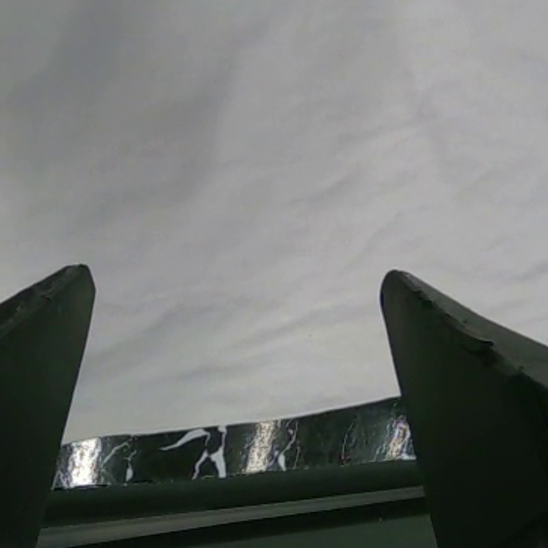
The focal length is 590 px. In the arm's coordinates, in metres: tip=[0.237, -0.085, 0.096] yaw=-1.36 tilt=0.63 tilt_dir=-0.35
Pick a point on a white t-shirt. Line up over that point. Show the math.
White t-shirt: pixel (169, 67)
Going straight down, the gripper lands at: (157, 187)
Error right in the image ≈ 0.006 m
Error up in the image ≈ 0.045 m
Image right, in the arm's axes = (cos(yaw), sin(yaw)) = (cos(-1.36), sin(-1.36)) = (0.209, -0.978)
Image up, in the arm's axes = (-sin(yaw), cos(yaw)) = (0.978, 0.209)
Move = error right × image right + error up × image up = 0.006 × (0.209, -0.978) + 0.045 × (0.978, 0.209) = (0.045, 0.004) m
Goal = tip + move = (0.237, -0.085) + (0.045, 0.004) = (0.282, -0.081) m
Distance to move = √(0.045² + 0.004²) = 0.045 m
Lined up already (within 0.02 m)? 0.045 ≥ 0.02, so no
